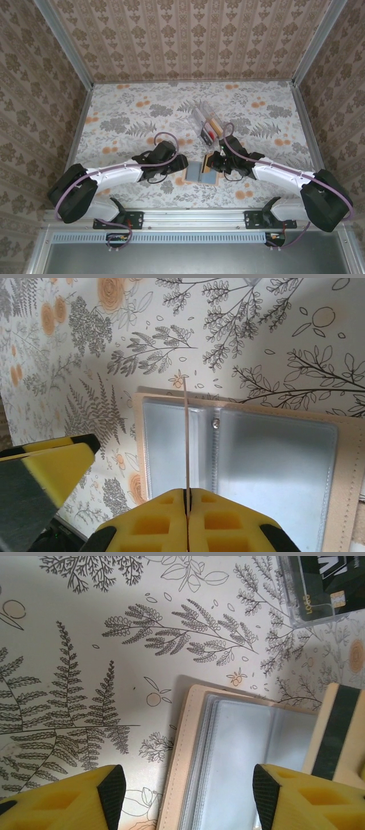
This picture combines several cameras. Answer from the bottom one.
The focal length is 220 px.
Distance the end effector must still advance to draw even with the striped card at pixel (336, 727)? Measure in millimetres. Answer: Around 48 mm.
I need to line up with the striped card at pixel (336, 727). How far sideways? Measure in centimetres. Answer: Right: 9.5 cm.
